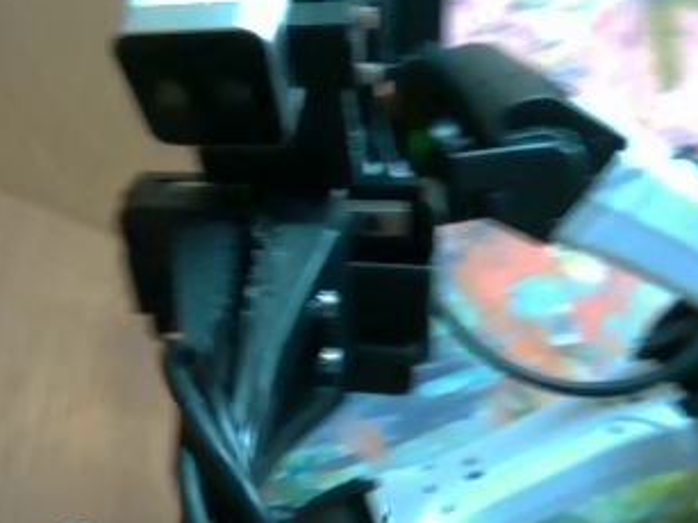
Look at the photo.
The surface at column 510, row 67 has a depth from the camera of 317 mm.
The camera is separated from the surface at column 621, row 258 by 369 mm.
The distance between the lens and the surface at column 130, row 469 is 619 mm.
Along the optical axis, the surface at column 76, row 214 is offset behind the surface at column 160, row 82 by 711 mm.
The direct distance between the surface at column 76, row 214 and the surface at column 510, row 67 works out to 714 mm.
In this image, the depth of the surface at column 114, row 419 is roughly 658 mm.
